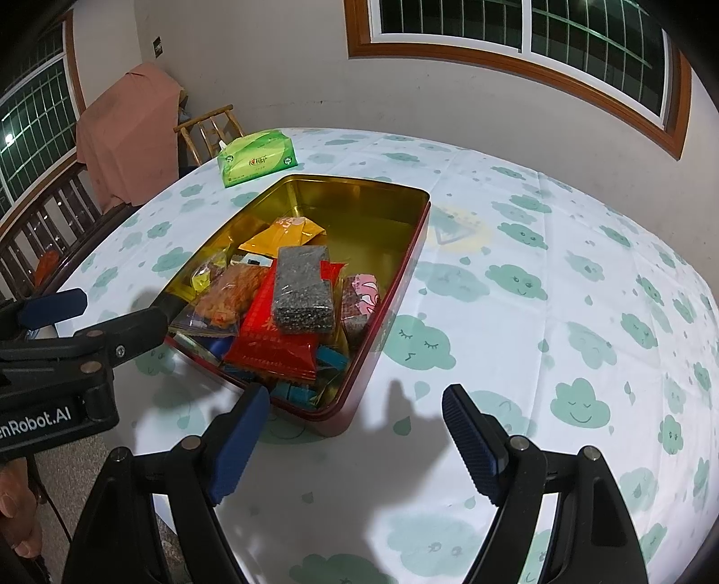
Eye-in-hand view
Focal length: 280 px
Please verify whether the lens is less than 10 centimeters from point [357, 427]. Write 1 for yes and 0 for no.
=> 0
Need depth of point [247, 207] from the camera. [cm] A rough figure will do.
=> 26 centimeters
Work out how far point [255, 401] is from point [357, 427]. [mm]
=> 93 millimeters
